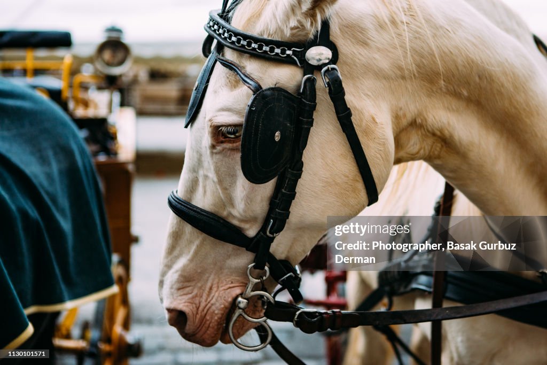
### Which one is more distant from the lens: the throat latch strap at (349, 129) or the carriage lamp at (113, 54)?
The carriage lamp.

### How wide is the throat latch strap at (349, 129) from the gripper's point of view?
0.02 m.

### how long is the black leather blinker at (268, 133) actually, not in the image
0.16 m.

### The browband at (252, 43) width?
0.03 m.

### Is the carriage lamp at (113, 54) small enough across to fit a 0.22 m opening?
Yes.

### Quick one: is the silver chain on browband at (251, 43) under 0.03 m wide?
Yes.

